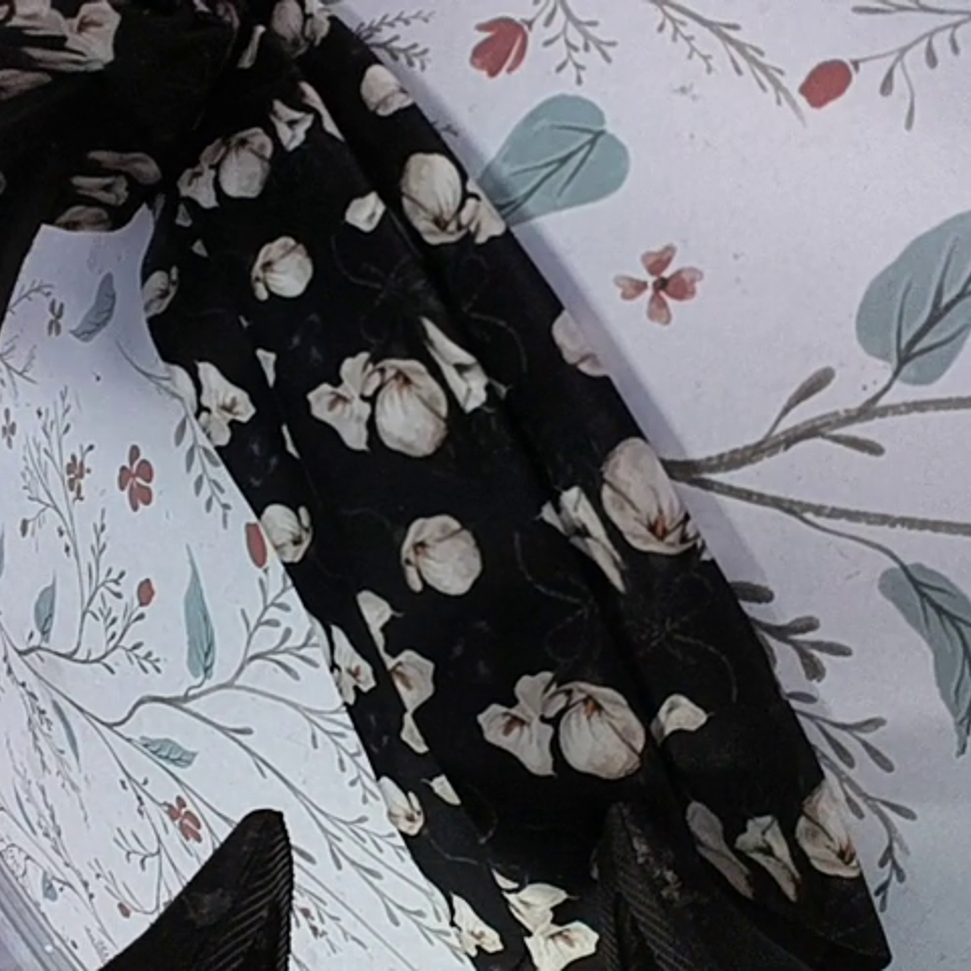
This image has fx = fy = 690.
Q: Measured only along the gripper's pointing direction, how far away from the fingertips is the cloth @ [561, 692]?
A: About 1.0 centimetres.
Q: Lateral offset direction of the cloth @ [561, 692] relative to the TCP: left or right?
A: Right.
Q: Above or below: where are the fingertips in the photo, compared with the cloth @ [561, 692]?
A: Below.
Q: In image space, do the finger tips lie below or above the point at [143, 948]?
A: Above.
